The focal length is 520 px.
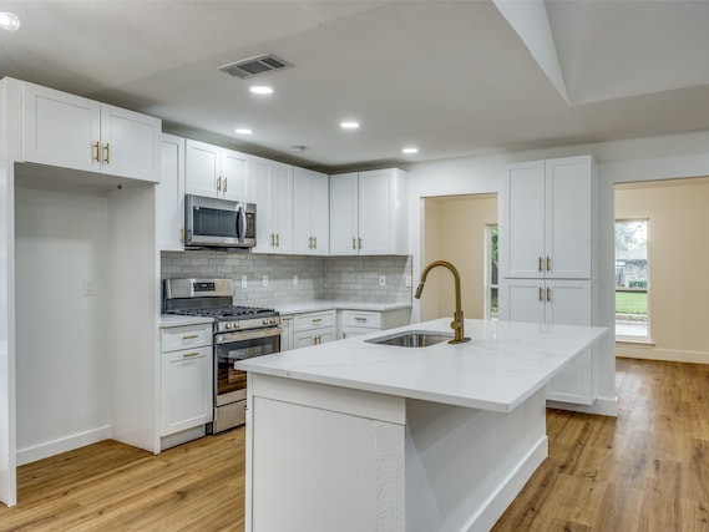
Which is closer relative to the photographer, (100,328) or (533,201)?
(100,328)

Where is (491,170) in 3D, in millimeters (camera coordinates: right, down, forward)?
(1321, -927, 4994)

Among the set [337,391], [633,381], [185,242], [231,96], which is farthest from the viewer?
[633,381]

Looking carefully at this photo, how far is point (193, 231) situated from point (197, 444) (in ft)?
5.03

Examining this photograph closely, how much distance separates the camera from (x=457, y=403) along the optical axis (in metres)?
1.51

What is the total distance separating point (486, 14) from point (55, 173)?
103 inches

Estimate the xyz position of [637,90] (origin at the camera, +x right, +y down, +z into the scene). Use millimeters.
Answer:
(1729, -1075, 3180)

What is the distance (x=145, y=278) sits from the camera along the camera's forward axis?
3474 millimetres

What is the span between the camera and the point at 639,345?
7122mm

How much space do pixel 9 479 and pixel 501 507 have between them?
257 cm

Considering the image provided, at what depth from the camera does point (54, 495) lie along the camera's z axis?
2.82m

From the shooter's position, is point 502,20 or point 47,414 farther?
point 47,414

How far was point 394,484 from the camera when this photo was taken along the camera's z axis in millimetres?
1761

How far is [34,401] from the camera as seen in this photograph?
10.9 ft

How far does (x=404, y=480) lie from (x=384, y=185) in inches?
150

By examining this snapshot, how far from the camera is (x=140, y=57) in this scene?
8.53ft

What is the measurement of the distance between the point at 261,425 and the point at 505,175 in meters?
3.43

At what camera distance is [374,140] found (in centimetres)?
432

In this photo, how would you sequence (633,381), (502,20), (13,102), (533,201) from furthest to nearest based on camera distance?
(633,381) → (533,201) → (13,102) → (502,20)

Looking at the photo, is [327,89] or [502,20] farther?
[327,89]

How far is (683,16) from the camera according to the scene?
281cm

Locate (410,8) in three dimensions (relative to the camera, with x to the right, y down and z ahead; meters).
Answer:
(0.23, -1.05, 2.09)

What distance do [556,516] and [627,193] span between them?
5726mm
